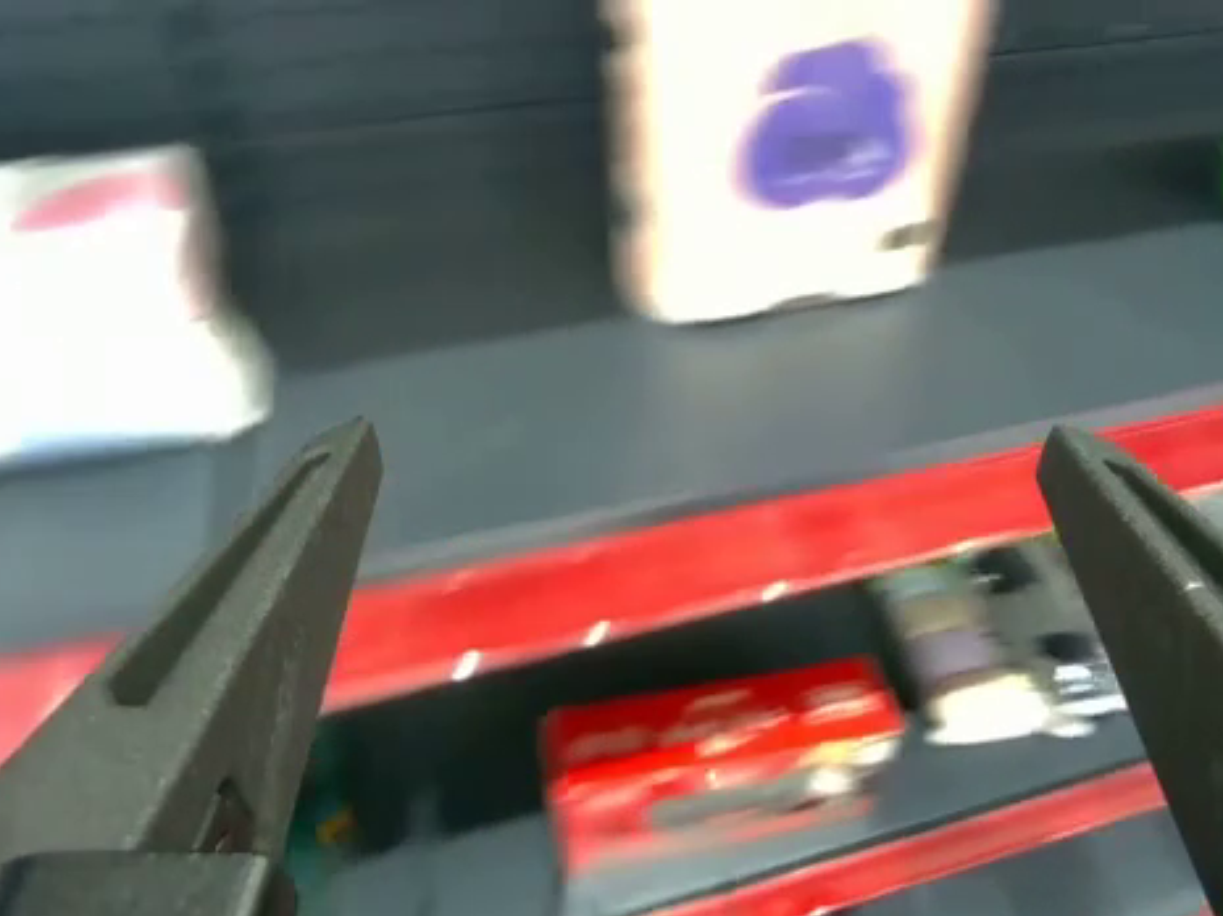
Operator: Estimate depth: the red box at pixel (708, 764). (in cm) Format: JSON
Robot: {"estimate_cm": 59}
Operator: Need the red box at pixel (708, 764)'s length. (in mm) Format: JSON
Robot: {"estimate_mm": 252}
